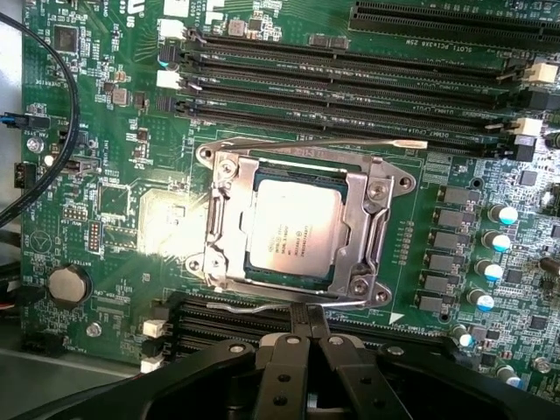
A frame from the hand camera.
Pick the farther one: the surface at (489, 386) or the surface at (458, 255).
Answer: surface at (458, 255)
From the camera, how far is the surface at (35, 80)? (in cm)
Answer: 16.8
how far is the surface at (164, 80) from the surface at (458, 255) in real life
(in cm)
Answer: 15.3
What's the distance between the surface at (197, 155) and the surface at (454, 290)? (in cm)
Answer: 14.0
